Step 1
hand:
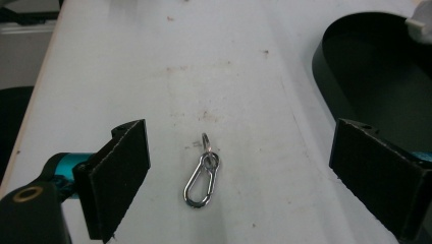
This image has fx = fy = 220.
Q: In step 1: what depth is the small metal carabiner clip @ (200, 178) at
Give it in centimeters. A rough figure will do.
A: The small metal carabiner clip @ (200, 178) is at a depth of 19 centimetres.
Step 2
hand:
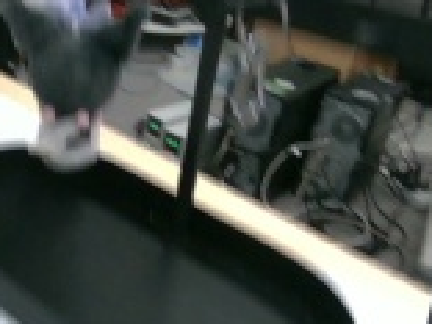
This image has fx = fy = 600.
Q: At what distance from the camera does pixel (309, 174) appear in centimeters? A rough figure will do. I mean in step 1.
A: Along the camera's viewing axis, pixel (309, 174) is 19 centimetres out.
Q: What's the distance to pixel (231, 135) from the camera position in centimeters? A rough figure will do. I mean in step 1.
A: As far as I can tell, pixel (231, 135) is 21 centimetres from the camera.
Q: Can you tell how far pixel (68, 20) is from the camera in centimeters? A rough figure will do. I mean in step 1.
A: Pixel (68, 20) lies at roughly 29 centimetres from the camera.
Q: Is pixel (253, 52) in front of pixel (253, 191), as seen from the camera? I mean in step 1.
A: no
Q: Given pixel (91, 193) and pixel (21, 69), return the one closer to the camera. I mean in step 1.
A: For pixel (91, 193) versus pixel (21, 69), closer to the camera is pixel (91, 193).
